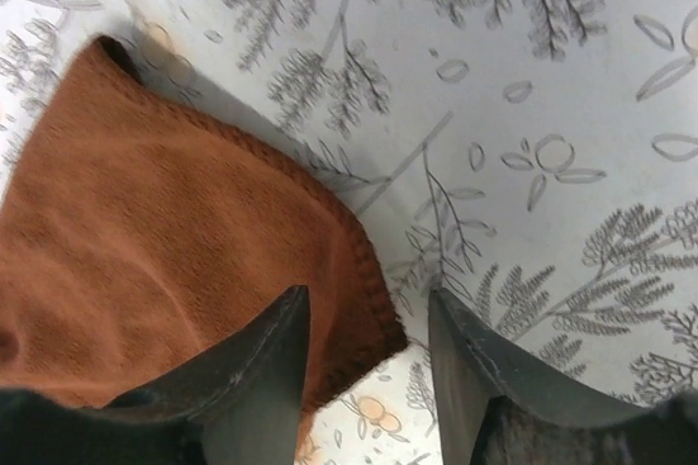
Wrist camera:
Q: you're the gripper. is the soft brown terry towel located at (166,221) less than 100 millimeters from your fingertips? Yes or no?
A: Yes
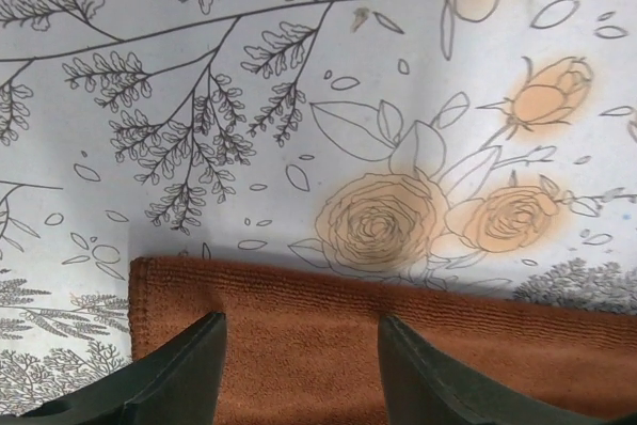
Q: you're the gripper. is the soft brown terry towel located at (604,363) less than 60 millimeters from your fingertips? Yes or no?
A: No
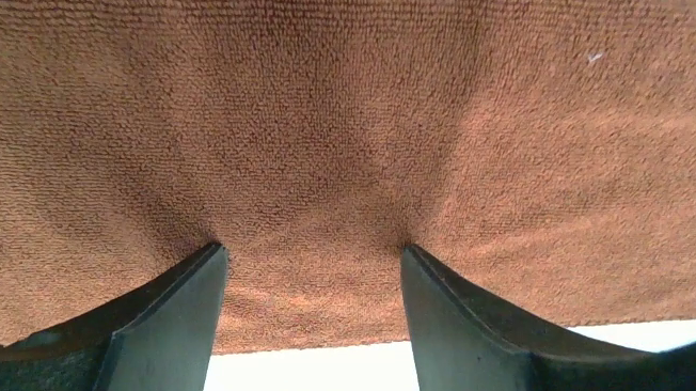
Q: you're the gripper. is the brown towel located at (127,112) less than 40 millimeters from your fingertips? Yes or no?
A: No
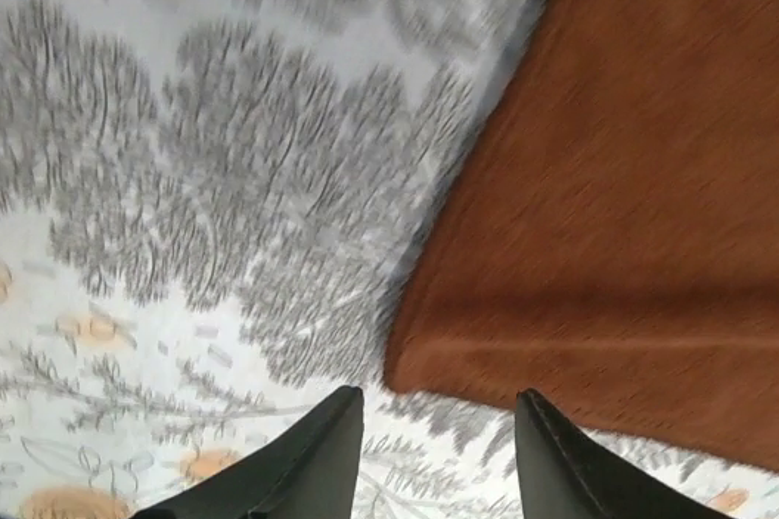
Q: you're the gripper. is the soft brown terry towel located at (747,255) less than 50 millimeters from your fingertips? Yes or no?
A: No
